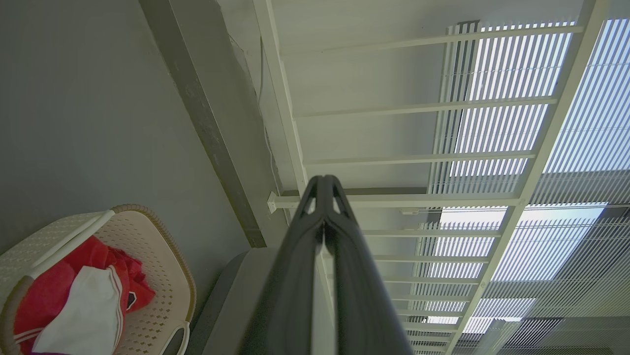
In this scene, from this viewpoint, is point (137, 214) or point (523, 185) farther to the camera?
point (523, 185)

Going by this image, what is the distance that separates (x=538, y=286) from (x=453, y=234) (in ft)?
2.81

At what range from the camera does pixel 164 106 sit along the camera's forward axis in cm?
59.7

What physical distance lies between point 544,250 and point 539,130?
0.81 metres

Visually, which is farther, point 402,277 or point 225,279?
point 402,277

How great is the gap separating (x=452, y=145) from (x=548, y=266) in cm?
104.2

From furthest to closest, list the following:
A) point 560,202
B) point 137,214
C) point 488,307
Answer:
point 488,307 > point 560,202 > point 137,214

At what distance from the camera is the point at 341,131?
1089 mm

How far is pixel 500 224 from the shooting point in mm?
1001

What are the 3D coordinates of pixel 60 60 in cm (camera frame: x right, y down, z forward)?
(-42.5, -18.3, 37.4)

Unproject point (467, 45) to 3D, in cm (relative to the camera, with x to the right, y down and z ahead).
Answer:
(49.5, -40.0, 75.3)

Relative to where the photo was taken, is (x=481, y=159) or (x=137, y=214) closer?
(x=137, y=214)

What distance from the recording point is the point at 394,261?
115.7 cm

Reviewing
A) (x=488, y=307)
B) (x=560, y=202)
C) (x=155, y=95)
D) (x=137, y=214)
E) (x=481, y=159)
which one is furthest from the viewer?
(x=488, y=307)

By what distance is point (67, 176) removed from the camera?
0.38 metres

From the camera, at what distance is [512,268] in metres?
1.28

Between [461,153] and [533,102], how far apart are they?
245mm

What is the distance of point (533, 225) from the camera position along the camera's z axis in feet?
3.65

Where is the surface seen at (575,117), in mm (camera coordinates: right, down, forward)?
(1017, -204, 871)

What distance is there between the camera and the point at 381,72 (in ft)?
3.00

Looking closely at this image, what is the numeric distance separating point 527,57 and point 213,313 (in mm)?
1216

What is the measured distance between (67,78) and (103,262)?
31.8 centimetres

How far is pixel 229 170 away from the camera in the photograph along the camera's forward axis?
787mm
